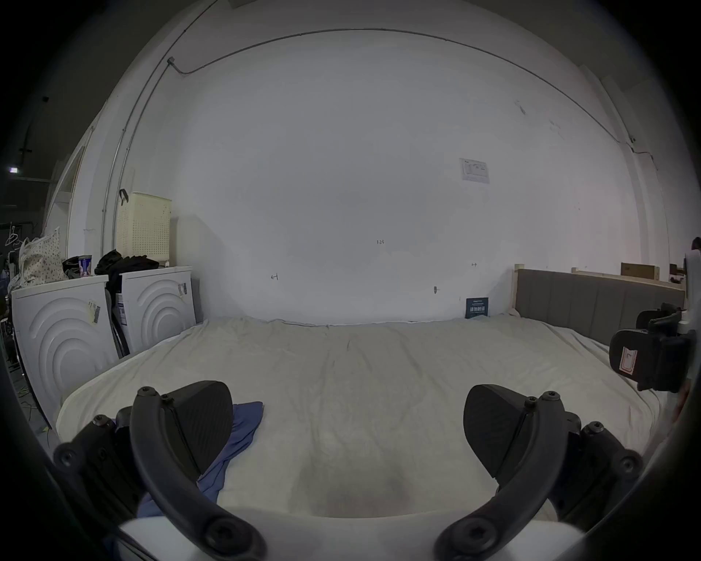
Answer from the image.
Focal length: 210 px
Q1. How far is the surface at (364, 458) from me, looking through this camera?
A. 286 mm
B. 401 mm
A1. A.

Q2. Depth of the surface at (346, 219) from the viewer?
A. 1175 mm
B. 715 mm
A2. A.

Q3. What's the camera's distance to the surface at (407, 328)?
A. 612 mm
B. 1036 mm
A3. B.

